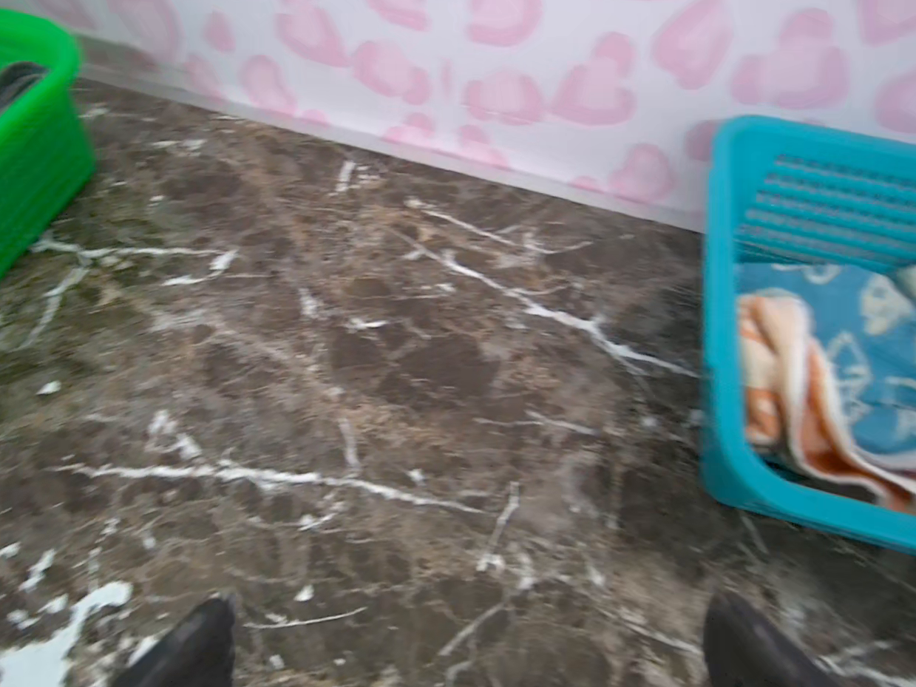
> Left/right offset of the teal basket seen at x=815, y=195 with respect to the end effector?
258 mm to the right
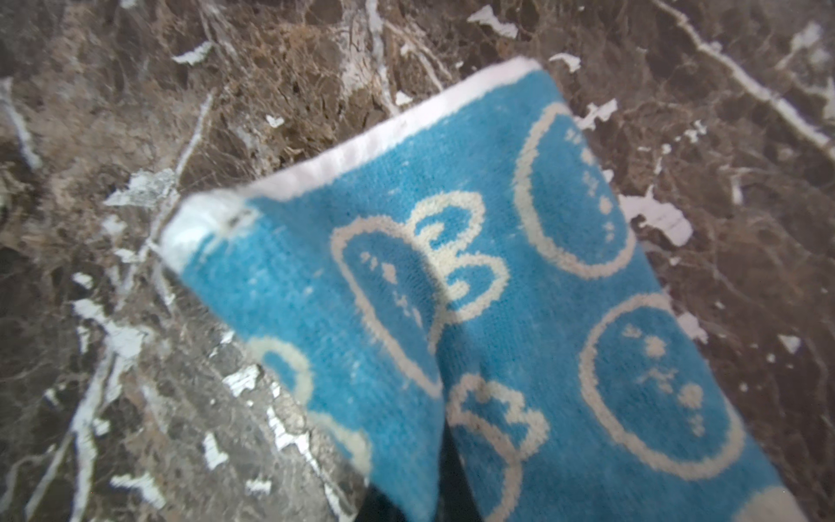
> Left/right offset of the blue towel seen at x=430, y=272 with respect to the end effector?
6 mm to the right
